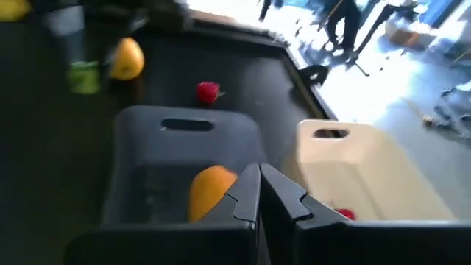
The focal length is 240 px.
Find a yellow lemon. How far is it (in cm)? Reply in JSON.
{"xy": [215, 179], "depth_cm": 22.6}
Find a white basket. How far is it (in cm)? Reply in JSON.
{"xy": [354, 170], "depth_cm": 35.5}
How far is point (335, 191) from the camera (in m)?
0.329
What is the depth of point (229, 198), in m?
0.071
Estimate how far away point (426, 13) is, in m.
3.874
